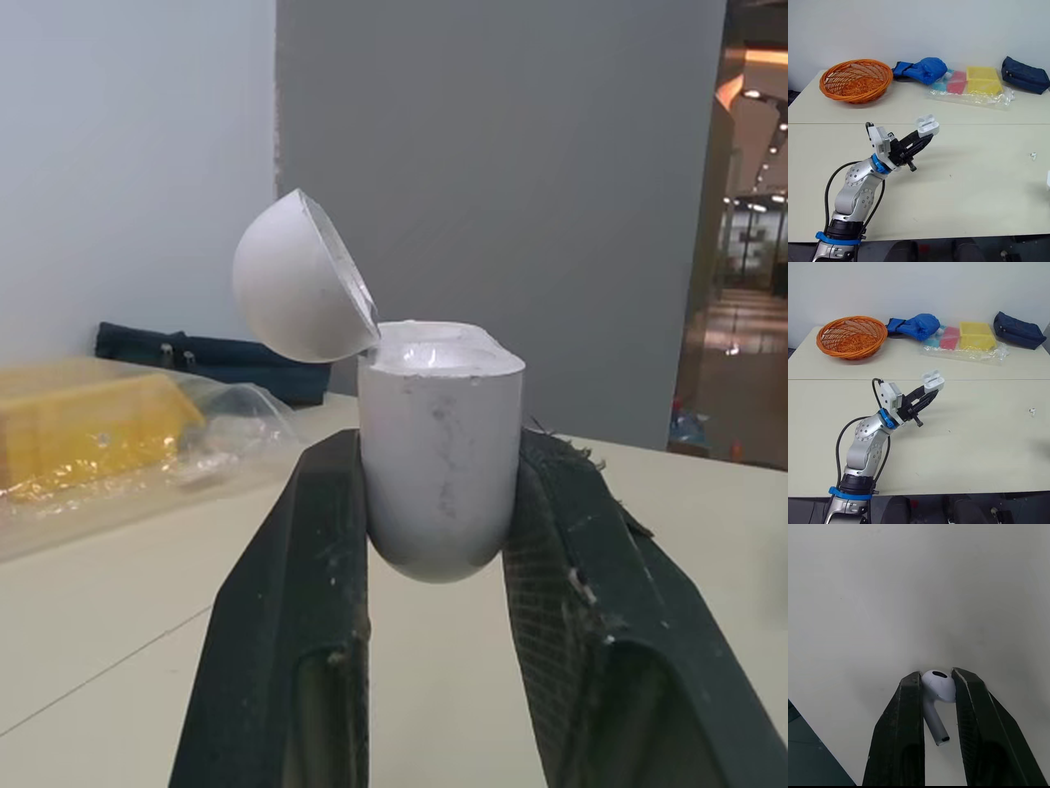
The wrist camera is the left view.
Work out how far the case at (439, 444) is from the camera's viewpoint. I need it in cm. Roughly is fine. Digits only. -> 8
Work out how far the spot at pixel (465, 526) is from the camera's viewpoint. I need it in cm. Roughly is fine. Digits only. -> 8
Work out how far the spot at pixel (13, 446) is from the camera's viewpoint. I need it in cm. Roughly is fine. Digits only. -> 44
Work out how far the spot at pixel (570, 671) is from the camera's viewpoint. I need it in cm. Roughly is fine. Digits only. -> 6
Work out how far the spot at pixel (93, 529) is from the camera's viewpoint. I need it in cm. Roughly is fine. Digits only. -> 41
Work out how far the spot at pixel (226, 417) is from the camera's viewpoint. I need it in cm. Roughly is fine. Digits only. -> 54
